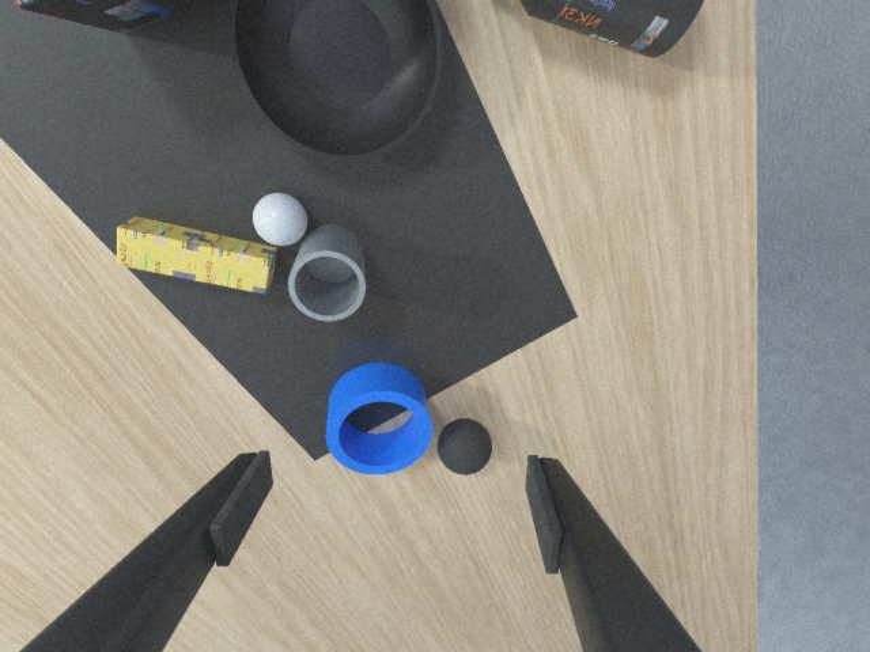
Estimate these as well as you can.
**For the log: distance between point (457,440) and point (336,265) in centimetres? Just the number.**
20.4

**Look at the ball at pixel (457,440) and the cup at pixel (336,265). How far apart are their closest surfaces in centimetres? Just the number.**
17.8

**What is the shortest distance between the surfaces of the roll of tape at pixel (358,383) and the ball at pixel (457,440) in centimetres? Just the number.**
1.7

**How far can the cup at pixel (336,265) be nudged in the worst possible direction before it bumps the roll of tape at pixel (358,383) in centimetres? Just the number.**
8.7

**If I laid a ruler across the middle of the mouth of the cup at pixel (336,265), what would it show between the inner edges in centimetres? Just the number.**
4.6

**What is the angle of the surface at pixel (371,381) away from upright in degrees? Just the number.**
0

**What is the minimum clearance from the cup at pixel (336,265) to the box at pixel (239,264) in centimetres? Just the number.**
1.9

